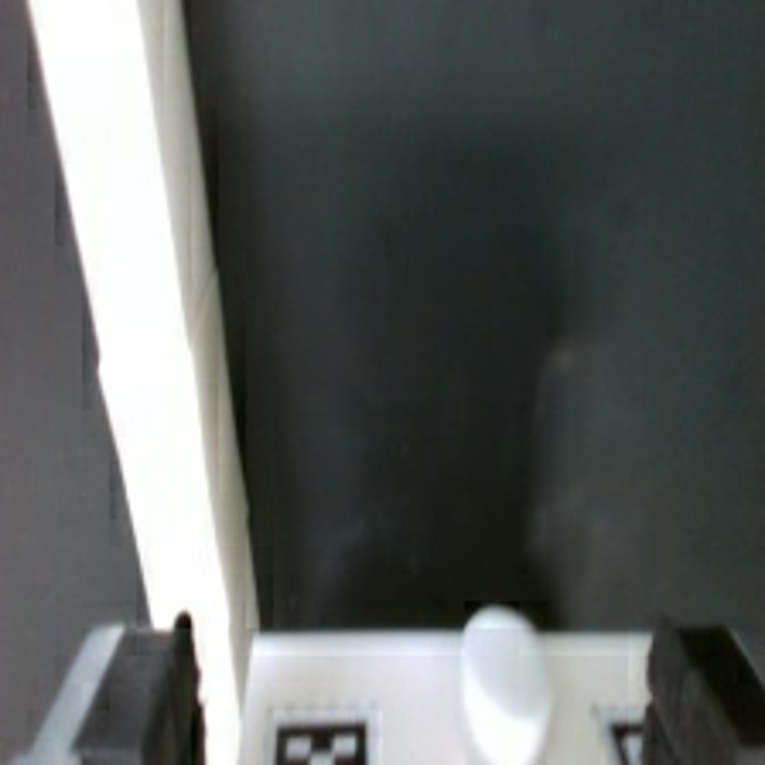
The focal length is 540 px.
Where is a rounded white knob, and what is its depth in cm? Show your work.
Location: (507, 684)
Opposite edges: (462, 686), (548, 686)
Span in pixels = 548 - 462 = 86 px
Actual span ≈ 1.7 cm
Depth = focal length · actual span / span in pixels = 540 · 1.7 / 86 = 10.7 cm
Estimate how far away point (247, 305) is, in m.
0.16
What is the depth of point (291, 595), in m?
0.19
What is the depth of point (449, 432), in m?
0.18
